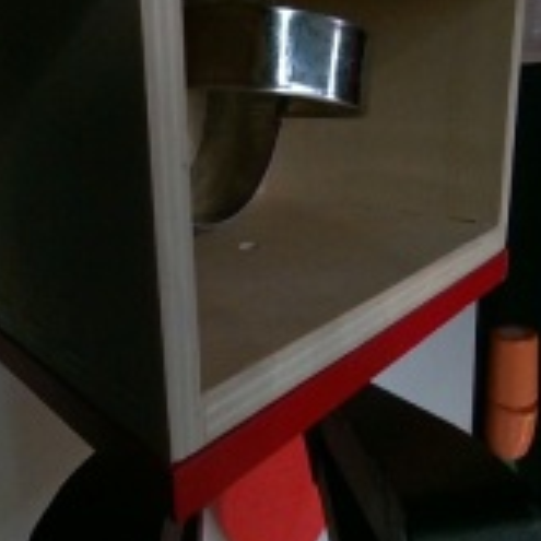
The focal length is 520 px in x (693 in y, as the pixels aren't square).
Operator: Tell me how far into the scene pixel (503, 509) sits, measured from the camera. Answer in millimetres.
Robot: 74
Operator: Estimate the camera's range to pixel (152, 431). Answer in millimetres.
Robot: 73
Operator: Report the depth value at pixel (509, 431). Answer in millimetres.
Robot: 357
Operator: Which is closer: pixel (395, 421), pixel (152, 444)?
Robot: pixel (152, 444)
